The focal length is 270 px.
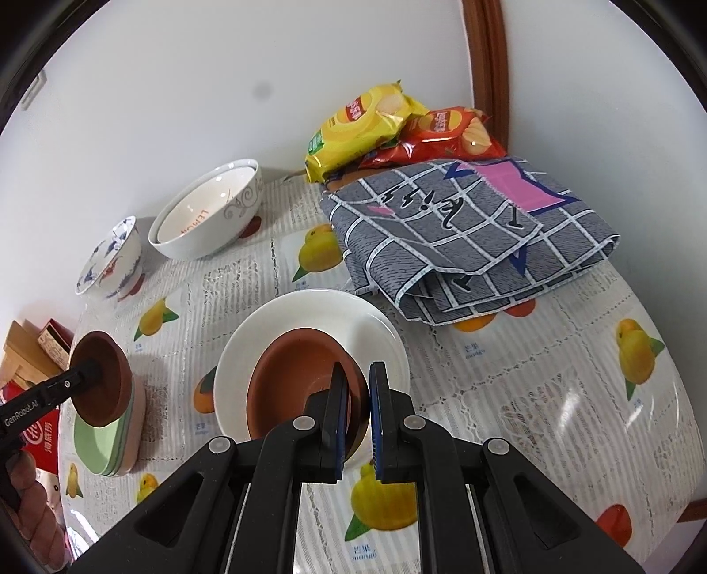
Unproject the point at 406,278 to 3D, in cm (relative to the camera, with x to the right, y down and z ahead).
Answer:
(2.9, -1.4, 16.6)

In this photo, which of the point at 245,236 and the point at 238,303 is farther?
the point at 245,236

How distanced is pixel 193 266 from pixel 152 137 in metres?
0.265

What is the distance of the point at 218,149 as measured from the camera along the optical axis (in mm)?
374

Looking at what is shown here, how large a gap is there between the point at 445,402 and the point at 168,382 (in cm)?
27.7

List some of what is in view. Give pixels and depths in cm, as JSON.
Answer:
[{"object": "folded grey checked cloth", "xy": [464, 230], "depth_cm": 23.3}, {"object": "round table", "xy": [552, 397], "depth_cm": 15.8}, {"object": "white bowl", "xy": [309, 309], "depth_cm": 18.5}]

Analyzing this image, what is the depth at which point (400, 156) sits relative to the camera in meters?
0.332

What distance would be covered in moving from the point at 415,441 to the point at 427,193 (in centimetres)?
24.3

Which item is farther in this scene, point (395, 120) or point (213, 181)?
point (213, 181)

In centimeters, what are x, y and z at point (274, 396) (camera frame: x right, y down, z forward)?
(-4.1, 4.6, 12.3)

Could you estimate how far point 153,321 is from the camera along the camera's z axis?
28.6cm

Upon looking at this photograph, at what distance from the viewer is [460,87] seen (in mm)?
384

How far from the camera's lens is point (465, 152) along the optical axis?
29.0 centimetres

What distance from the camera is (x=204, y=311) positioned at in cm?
28.3

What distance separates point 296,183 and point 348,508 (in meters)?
0.435

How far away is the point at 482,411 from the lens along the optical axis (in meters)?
0.169

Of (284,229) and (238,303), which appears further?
(284,229)

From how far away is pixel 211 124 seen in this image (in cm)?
33.6
